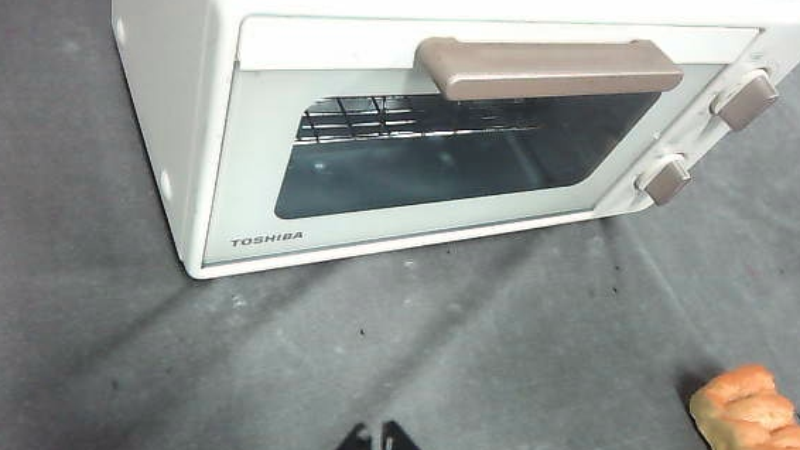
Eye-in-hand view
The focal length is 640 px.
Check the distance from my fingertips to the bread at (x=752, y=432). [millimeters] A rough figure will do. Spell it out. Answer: Three hundred sixty-eight millimetres
